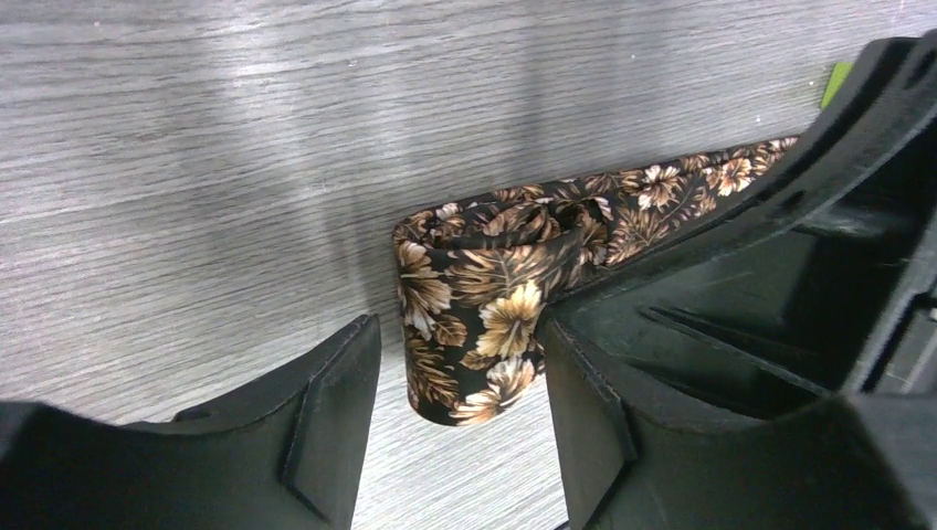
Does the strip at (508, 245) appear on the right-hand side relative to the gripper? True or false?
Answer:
True
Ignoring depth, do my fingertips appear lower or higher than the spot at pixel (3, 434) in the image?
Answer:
Higher
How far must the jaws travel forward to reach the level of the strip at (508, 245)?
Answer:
1.0 centimetres
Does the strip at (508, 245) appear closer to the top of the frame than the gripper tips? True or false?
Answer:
True
